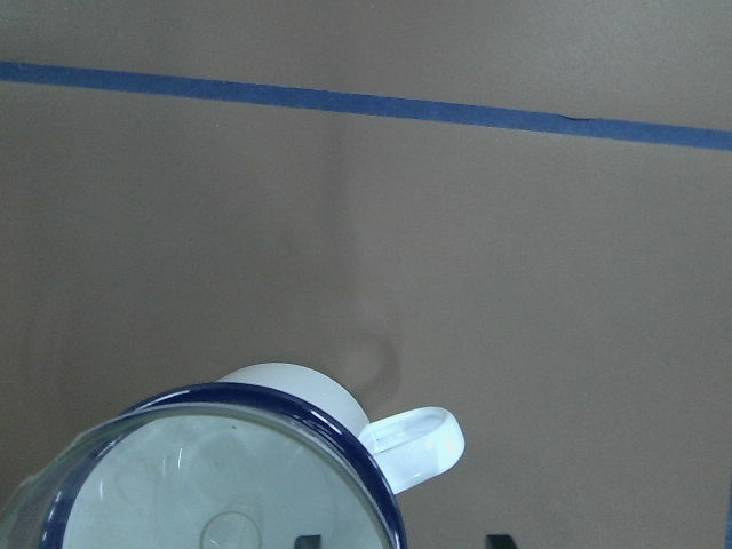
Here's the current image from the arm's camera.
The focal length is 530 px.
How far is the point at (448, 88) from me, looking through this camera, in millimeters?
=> 262 millimeters
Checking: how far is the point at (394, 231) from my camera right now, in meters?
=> 0.261 meters
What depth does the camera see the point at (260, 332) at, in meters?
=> 0.260 meters
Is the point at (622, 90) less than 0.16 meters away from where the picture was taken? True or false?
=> False
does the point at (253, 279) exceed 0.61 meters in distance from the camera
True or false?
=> False
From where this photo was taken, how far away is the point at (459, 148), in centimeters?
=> 26.1 centimeters
